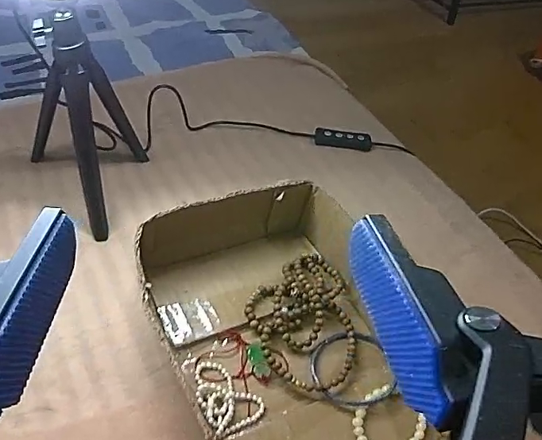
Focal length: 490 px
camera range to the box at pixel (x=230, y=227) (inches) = 17
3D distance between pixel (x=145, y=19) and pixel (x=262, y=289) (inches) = 22
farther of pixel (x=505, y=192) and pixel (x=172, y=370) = pixel (x=505, y=192)
